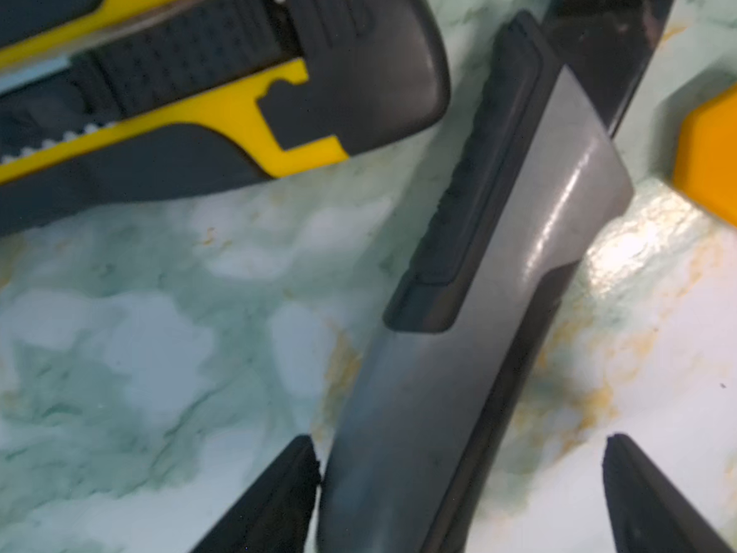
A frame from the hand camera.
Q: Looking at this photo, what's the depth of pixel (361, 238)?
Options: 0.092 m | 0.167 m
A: 0.092 m
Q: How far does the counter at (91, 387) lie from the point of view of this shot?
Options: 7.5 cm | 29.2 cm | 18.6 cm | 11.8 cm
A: 11.8 cm
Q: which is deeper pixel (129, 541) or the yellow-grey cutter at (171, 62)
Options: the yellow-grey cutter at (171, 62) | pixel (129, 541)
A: pixel (129, 541)
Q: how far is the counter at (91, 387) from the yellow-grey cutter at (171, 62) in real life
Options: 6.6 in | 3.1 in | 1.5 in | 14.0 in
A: 3.1 in
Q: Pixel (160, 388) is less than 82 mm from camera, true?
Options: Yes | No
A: No
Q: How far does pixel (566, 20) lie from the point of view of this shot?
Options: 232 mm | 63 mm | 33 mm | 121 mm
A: 63 mm
